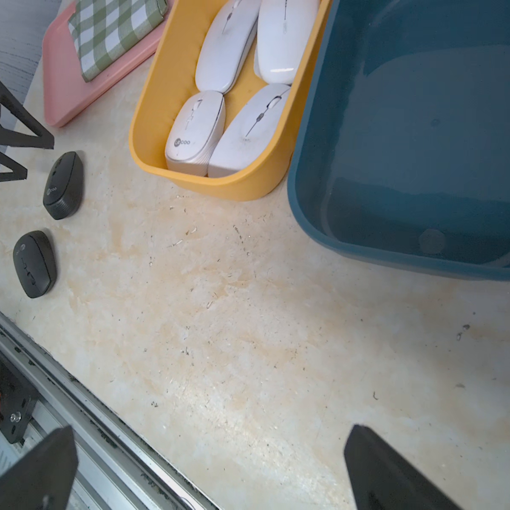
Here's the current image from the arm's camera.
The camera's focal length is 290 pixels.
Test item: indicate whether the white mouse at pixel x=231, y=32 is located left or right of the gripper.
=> right
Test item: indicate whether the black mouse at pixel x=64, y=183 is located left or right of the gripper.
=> left
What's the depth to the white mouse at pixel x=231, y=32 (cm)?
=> 29.0 cm
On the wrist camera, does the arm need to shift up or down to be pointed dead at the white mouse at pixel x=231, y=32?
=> up
